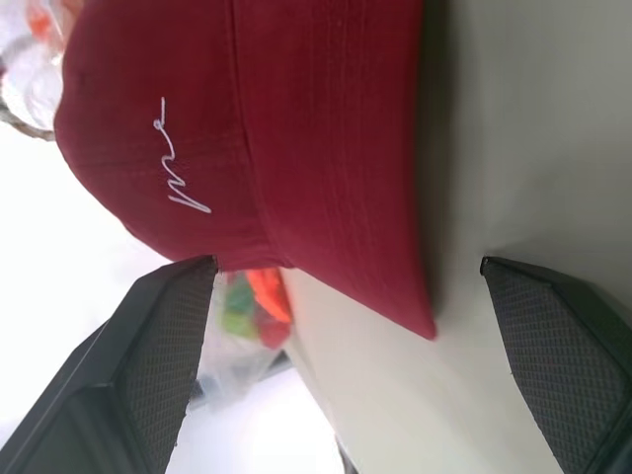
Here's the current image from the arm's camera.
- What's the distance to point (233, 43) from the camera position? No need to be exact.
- 13 cm
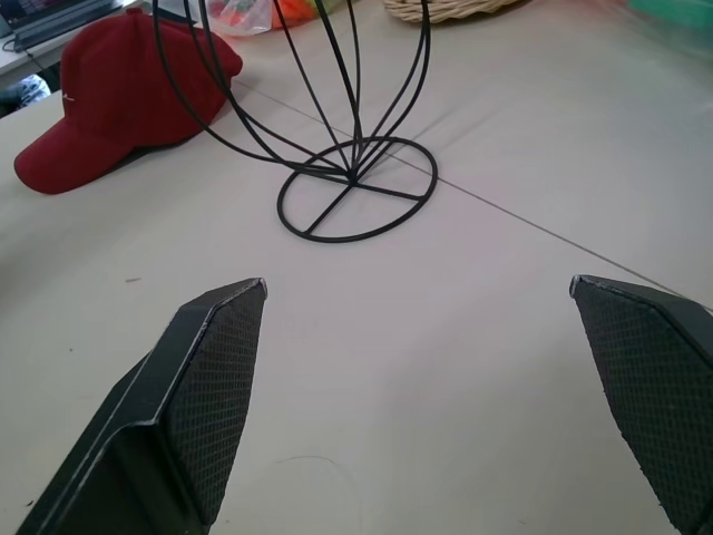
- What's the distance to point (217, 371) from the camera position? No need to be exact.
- 7 cm
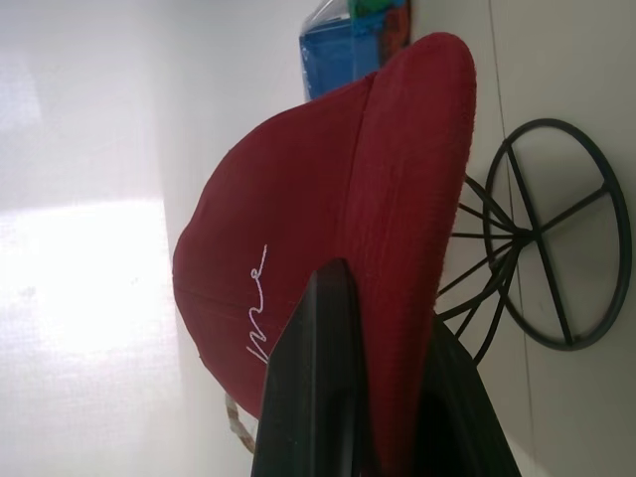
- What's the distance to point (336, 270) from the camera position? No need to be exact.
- 8 cm
